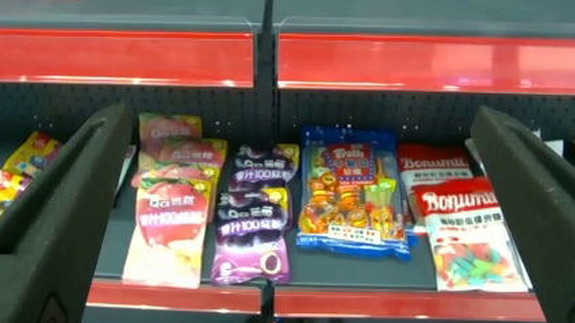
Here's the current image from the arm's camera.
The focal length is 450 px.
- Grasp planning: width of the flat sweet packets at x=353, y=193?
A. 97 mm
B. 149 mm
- B
